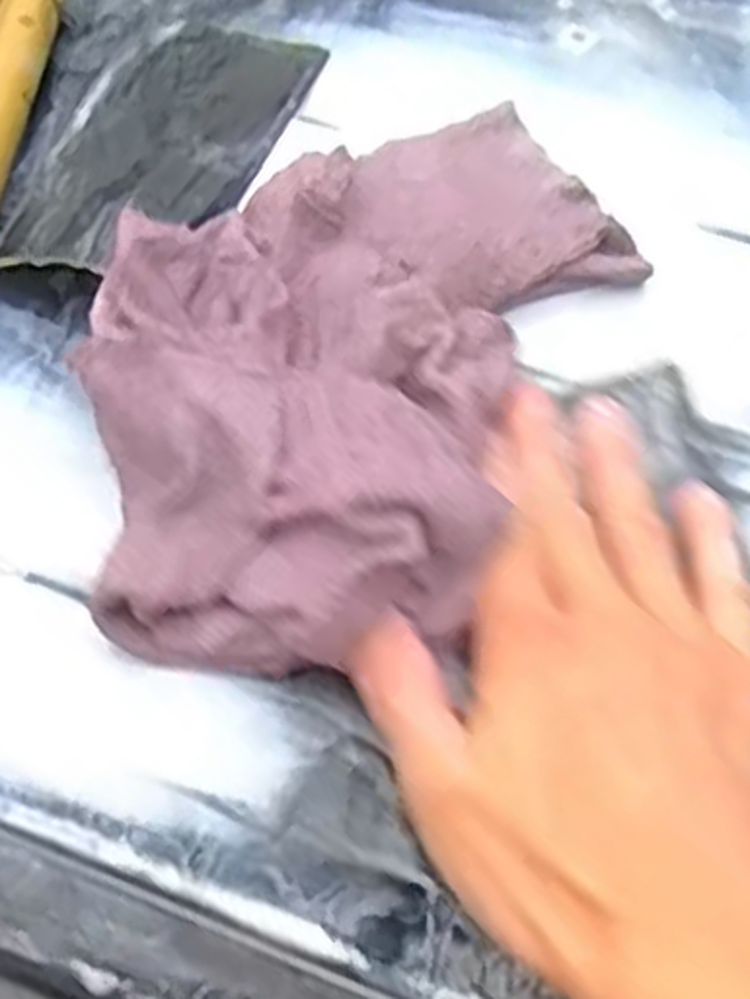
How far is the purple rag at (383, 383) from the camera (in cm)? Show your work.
Edges: (103, 273), (648, 273)
Actual size ≈ 16.2 cm
Size in the image = 648 - 103 = 545 px
Focal length ≈ 1230 px
Distance from the camera = focal length · actual size / size in the image = 1230 · 16.2 / 545 = 36.6 cm
